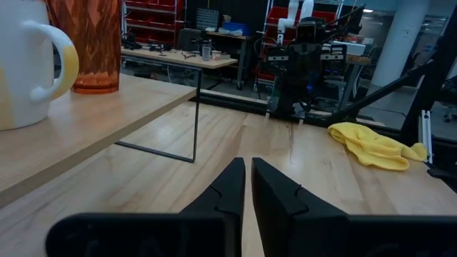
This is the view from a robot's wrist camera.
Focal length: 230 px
I want to touch the handle located at column 41, row 95. How should I move, in my own frame?
Left 169 mm, then up 18 mm, then forward 94 mm.
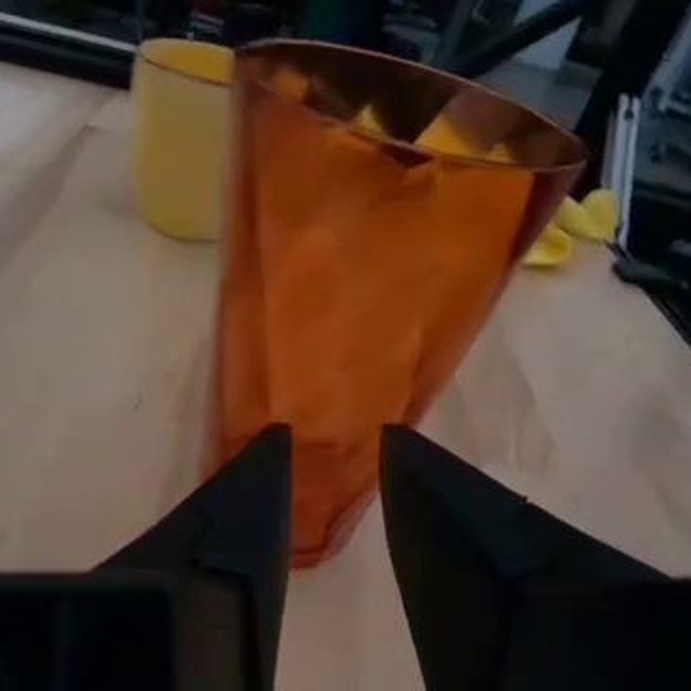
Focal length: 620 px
I want to touch the tumbler located at column 404, row 175. How should I move, in my own frame?
Right 12 mm, then up 46 mm, then forward 30 mm.
